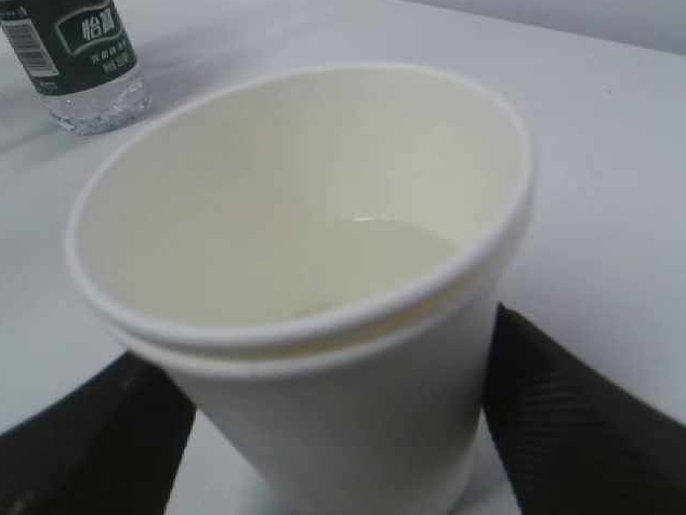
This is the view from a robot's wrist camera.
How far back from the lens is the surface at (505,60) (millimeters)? 311 millimeters from the camera.
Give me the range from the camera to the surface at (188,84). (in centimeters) About 36 centimeters.
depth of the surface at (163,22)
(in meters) It's 0.48 meters away.
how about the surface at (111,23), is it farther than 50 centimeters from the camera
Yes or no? no
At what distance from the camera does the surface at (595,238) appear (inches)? Somewhere near 7 inches.
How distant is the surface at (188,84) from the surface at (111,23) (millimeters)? It's about 69 millimeters.
